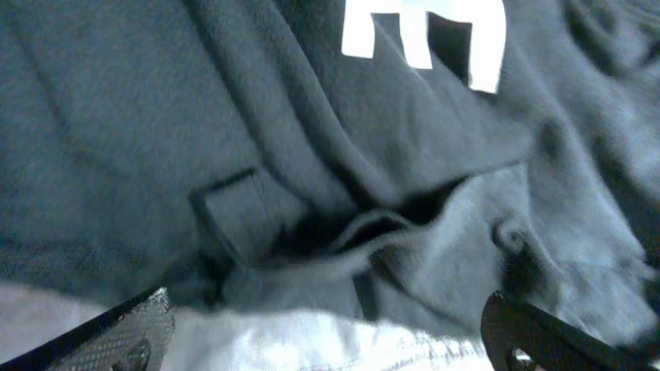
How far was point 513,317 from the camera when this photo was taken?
0.08 metres

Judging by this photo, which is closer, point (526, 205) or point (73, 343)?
point (73, 343)

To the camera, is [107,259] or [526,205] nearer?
[107,259]

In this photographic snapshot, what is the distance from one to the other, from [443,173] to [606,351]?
0.350 feet

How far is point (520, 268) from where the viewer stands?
174 millimetres

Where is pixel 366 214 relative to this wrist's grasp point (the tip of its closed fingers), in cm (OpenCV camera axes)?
(1.9, -2.1, 6.1)

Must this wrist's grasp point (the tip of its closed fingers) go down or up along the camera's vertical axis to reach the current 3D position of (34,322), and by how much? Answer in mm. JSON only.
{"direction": "down", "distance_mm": 29}

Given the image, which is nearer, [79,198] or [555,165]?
[79,198]

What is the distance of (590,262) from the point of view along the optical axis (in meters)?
0.19

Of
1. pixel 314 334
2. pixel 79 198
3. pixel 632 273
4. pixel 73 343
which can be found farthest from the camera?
pixel 632 273

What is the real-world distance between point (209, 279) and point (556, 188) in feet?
0.60

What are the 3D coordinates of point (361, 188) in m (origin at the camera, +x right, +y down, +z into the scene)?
(0.016, 0.002, 0.153)

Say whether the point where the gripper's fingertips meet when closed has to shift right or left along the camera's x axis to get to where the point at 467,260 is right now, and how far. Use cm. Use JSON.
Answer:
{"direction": "right", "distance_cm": 7.4}

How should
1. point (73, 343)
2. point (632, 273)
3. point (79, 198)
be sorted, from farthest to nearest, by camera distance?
point (632, 273)
point (79, 198)
point (73, 343)

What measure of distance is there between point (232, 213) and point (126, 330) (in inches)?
3.04

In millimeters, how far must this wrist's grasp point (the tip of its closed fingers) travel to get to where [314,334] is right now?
78

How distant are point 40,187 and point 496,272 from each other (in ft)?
0.71

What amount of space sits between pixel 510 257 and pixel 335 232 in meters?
0.10

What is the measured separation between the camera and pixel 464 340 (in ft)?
0.59

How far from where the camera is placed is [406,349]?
0.17 m

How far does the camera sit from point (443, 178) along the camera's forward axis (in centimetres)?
16.1

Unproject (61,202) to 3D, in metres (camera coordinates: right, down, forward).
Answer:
(-0.112, 0.008, 0.140)

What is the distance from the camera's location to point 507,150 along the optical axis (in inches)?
6.82

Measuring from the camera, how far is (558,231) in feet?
0.60

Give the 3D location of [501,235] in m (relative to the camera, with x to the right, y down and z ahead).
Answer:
(0.091, 0.027, 0.173)

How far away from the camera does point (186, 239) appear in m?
0.15

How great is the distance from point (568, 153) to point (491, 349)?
0.430 ft
